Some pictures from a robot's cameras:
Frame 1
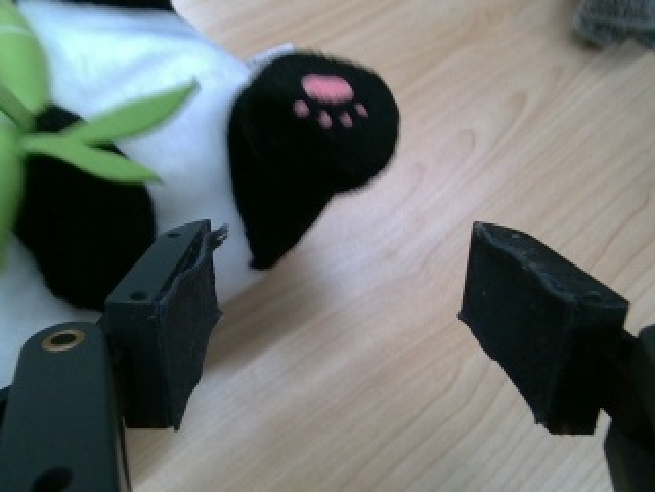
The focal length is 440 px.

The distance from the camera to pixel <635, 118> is 29.1cm.
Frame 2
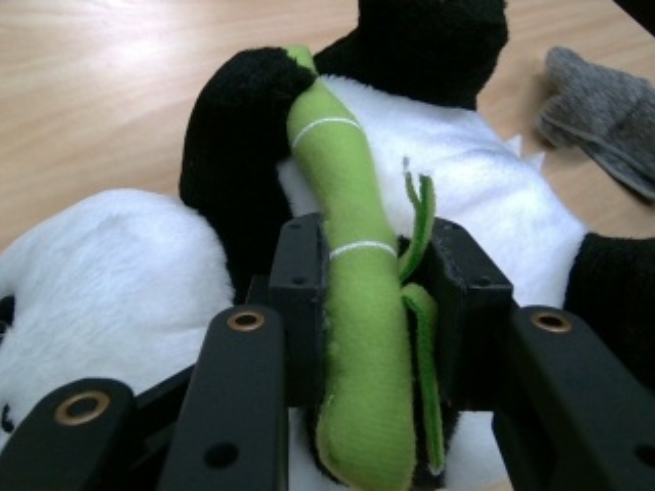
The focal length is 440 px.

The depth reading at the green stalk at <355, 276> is 8.9cm.
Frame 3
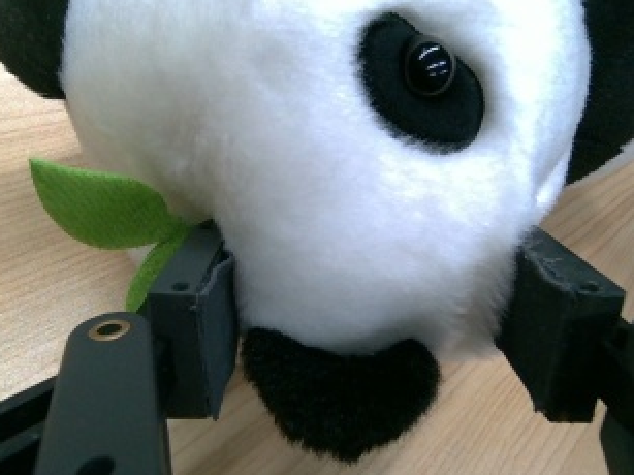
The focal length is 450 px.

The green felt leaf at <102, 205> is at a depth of 9.8cm.
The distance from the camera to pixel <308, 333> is 9.3cm.
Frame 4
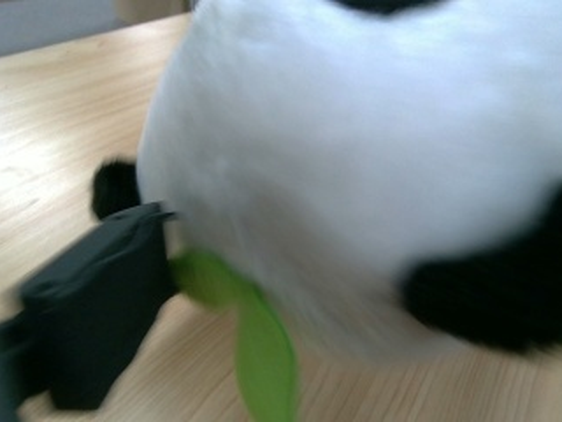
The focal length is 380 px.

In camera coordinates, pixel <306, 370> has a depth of 16.9cm.
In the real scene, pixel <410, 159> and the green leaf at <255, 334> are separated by 5.4cm, point to point.
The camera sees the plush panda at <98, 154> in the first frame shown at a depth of 10.8cm.
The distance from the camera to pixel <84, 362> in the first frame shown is 6.1cm.
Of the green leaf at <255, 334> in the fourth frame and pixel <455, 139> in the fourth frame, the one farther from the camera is the green leaf at <255, 334> in the fourth frame.
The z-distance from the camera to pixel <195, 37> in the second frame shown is 31.1cm.
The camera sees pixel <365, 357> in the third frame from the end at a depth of 8.1cm.
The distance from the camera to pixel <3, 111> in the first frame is 11.2cm.
